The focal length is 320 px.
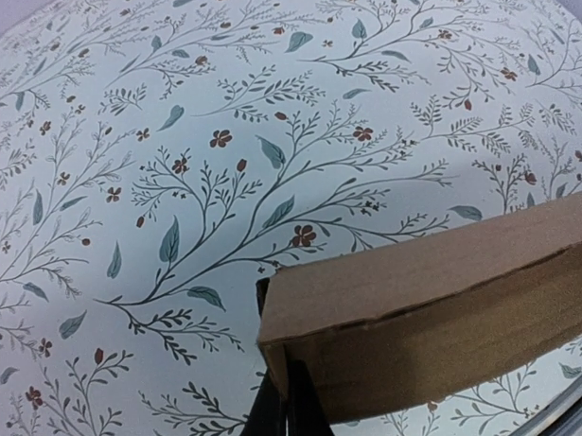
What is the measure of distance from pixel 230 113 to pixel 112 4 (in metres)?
0.29

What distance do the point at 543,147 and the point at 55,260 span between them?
0.41 m

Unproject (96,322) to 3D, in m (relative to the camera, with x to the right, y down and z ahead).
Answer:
(-0.135, 0.073, 0.189)

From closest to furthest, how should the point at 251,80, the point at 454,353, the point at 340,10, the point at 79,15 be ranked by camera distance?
the point at 454,353
the point at 251,80
the point at 340,10
the point at 79,15

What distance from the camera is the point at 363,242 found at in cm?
20.0

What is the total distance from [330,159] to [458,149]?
100 millimetres

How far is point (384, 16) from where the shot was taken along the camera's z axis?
10.70 inches

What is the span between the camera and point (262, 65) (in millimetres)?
253

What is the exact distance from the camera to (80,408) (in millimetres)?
168

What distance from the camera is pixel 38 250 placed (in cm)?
20.8

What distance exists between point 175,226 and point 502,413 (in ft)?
0.85

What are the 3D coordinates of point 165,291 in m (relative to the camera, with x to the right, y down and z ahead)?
(-0.081, 0.048, 0.195)

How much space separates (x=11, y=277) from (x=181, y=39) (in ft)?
0.90

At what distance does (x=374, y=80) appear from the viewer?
0.24 metres

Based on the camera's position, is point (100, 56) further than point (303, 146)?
Yes

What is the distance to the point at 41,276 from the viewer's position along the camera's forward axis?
0.20 meters

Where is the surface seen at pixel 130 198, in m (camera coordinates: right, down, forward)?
(-0.119, -0.014, 0.218)

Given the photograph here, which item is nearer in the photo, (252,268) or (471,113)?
(252,268)

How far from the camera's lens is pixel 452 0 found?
0.933 feet

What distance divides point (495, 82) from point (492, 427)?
0.928ft

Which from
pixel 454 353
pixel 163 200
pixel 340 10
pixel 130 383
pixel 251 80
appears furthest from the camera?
pixel 340 10

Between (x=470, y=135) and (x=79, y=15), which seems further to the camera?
(x=79, y=15)

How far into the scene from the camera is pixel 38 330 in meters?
0.19
